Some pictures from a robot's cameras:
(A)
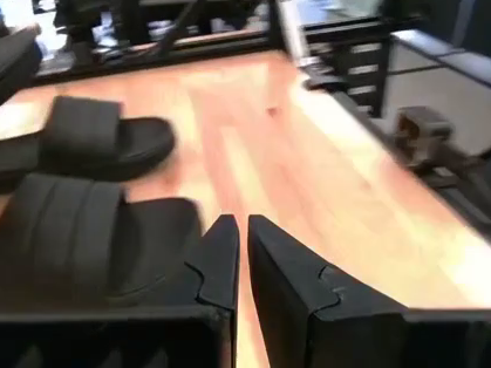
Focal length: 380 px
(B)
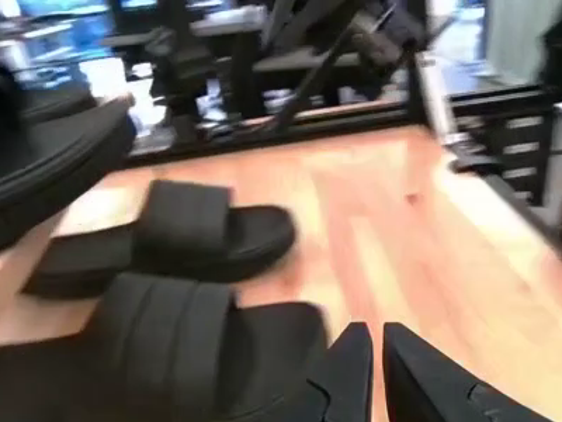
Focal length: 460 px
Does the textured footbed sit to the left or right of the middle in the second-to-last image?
left
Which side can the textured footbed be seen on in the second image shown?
left
